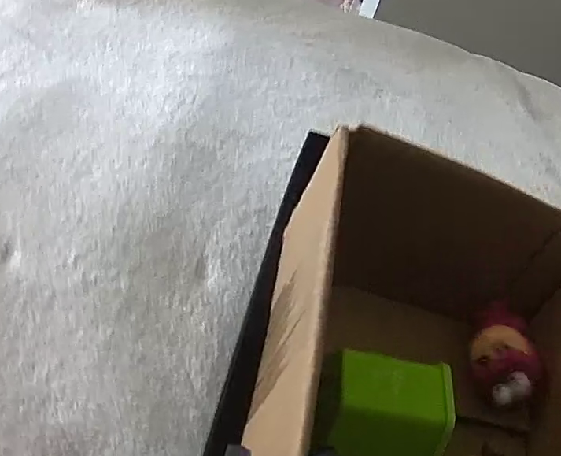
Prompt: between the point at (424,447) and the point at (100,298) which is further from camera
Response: The point at (100,298)

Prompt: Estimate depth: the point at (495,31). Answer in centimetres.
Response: ~161.3 cm

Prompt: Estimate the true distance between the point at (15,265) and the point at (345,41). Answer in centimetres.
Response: ~48.3 cm

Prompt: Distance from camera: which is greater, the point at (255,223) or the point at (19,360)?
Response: The point at (255,223)

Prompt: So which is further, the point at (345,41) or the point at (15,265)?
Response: The point at (345,41)

